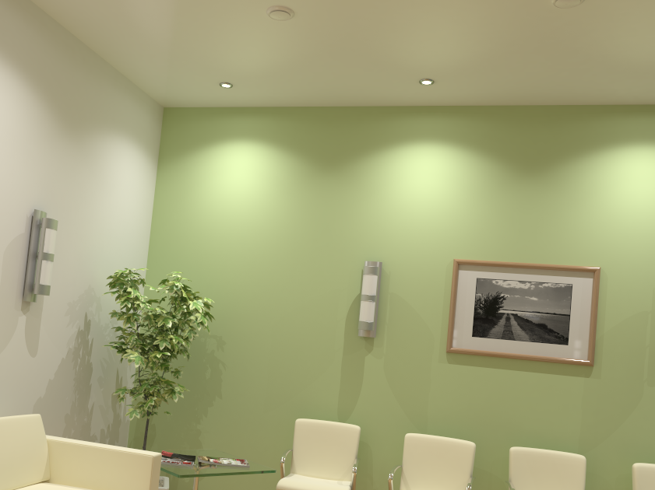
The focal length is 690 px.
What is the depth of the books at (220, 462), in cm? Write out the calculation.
Edges: (197, 460), (248, 463)
Actual size ~ 33.6 cm
Size in pixels = sqrt((248 - 197)**2 + (463 - 460)**2) = 51 px
Distance from the camera = focal length * actual size / size in pixels = 690 * 33.6 / 51 = 454.6 cm
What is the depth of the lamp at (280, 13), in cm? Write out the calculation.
Edges: (267, 12), (294, 12)
Actual size ~ 15.8 cm
Size in pixels = 294 - 267 = 27 px
Distance from the camera = focal length * actual size / size in pixels = 690 * 15.8 / 27 = 403.8 cm
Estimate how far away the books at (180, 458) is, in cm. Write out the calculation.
Edges: (161, 456), (195, 460)
Actual size ~ 22.0 cm
Size in pixels = sqrt((195 - 161)**2 + (460 - 456)**2) = 34 px
Distance from the camera = focal length * actual size / size in pixels = 690 * 22.0 / 34 = 446.5 cm
